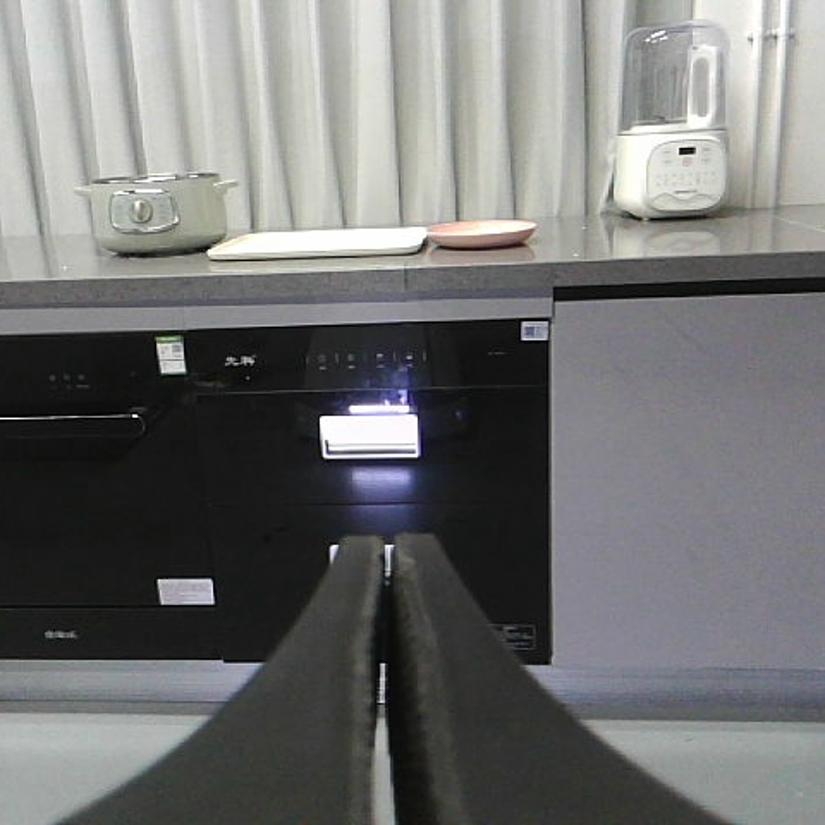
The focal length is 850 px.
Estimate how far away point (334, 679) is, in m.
0.080
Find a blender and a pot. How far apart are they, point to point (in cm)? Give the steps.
Blender: at (671, 145), depth ≈ 162.7 cm
Pot: at (152, 213), depth ≈ 159.0 cm
Gap in the image plane ≈ 98.8 cm
Depth gap = 162.7 - 159.0 = 3.7 cm
Straight-line distance = √(gap in the image plane² + depth gap²) = √(98.8² + 3.7²) = 98.9 cm
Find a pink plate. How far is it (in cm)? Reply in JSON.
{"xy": [449, 239], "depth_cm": 153.2}
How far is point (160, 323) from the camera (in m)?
1.390
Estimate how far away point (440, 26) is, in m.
1.785
